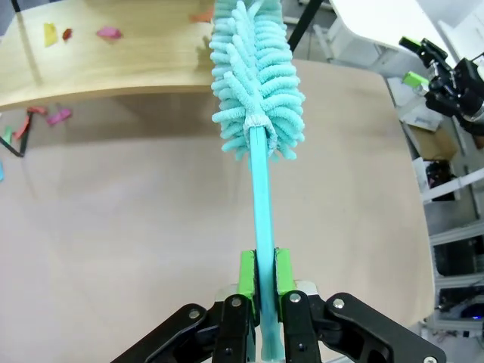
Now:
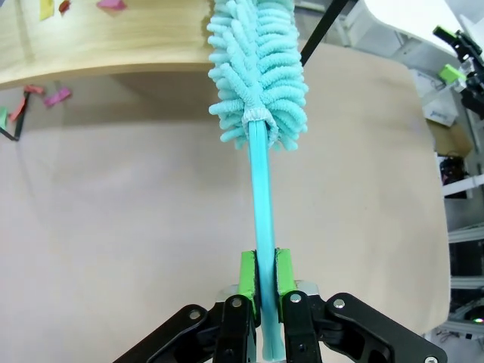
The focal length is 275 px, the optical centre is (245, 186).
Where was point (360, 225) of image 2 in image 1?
[341, 226]
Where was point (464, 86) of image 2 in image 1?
[427, 90]
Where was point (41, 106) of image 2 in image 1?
[44, 125]
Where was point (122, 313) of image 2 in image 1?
[125, 313]
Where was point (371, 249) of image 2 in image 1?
[353, 248]
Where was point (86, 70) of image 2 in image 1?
[91, 93]
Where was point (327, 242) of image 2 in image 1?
[311, 242]
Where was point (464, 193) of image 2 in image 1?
[452, 195]
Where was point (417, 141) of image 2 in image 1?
[393, 145]
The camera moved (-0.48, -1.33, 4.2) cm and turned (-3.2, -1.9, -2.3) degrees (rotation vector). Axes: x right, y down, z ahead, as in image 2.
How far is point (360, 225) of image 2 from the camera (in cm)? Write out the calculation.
Match in image 1: (341, 226)
Lens distortion: too large to triangulate
Depth ~ 42.6 cm
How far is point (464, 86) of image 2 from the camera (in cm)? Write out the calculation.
Match in image 1: (427, 90)
Lens distortion: too large to triangulate
Depth ~ 26.7 cm
